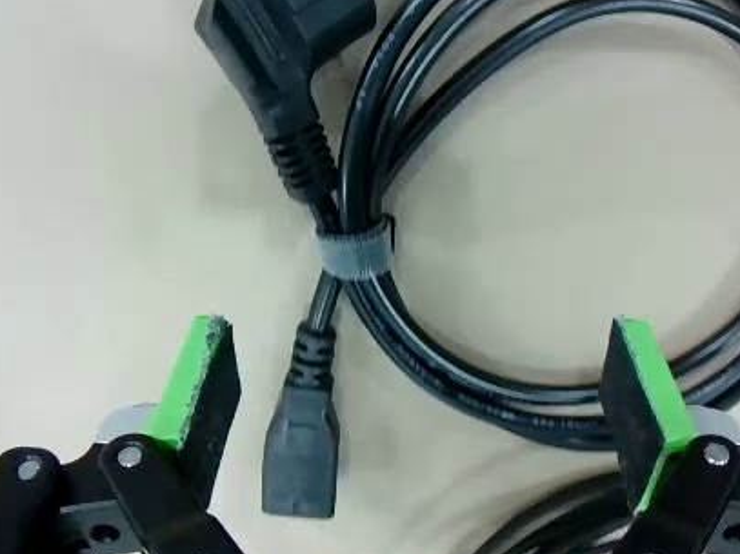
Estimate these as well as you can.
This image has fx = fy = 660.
How far away does the grey strap @ <351, 257> sit from the point where this was shot, in metres? A rough figure will do.
Answer: 0.16 metres.
What width must the gripper clear to close on the plug @ <299, 465>, in metres? A rough figure will do.
Answer: 0.02 metres.
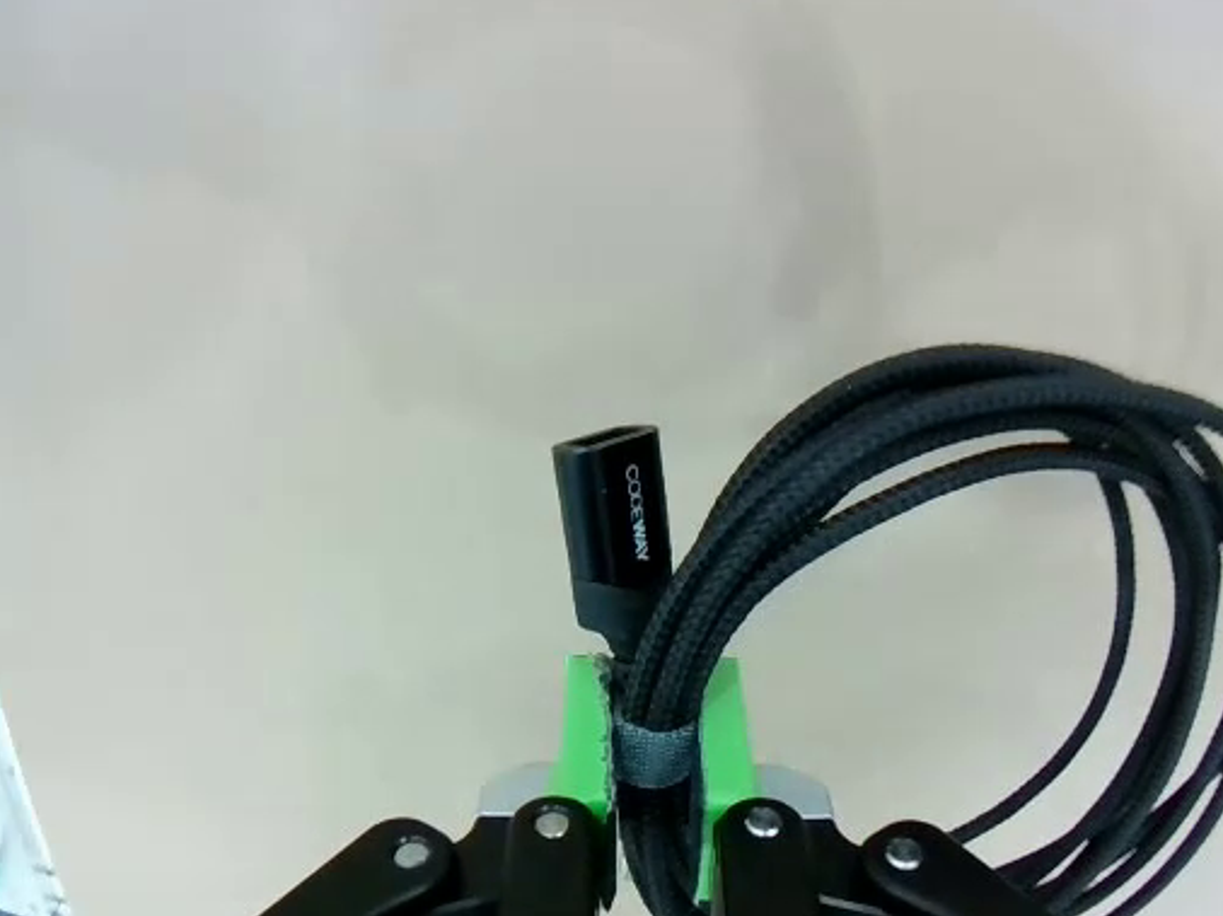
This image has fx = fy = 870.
How far away does the black plug @ <607, 470> sit from the point where this was shot, in metres? A rough figure will do.
Answer: 0.13 metres.
